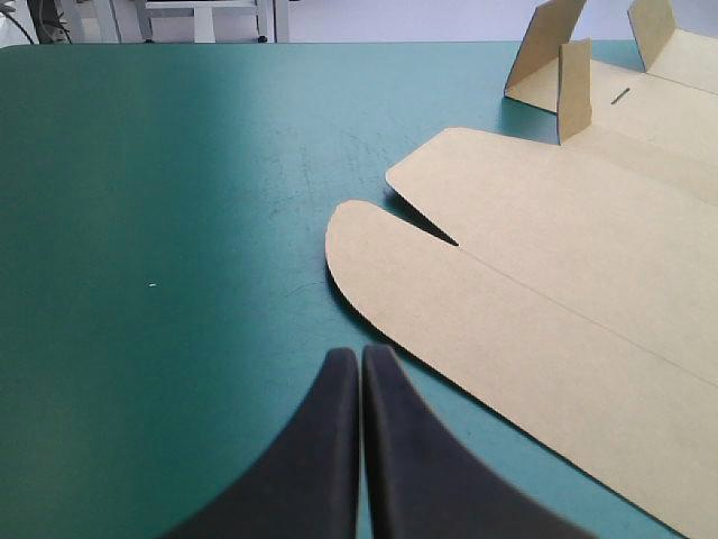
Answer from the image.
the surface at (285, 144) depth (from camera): 53.8 cm
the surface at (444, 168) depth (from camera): 51.3 cm
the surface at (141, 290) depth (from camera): 38.0 cm
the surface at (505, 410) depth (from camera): 31.9 cm
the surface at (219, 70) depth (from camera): 66.3 cm
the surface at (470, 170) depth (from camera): 51.5 cm
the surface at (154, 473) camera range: 28.3 cm
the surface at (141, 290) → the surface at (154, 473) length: 13.6 cm
